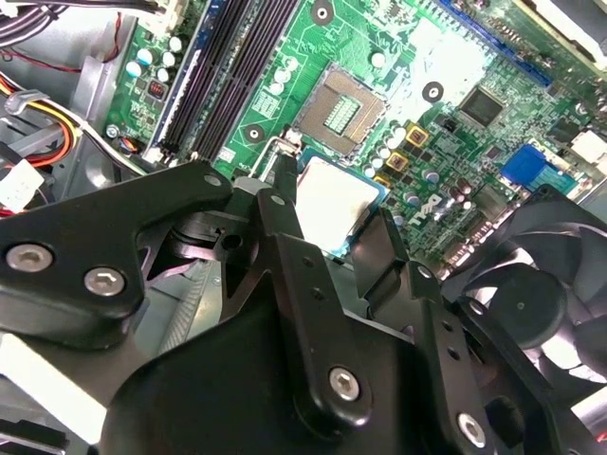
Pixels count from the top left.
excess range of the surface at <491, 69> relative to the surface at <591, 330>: 6 cm
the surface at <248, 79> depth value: 21 cm
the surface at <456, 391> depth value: 7 cm
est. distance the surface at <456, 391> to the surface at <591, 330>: 10 cm
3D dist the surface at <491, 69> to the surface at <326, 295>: 19 cm
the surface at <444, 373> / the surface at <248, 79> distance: 18 cm
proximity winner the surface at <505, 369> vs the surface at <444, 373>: the surface at <444, 373>
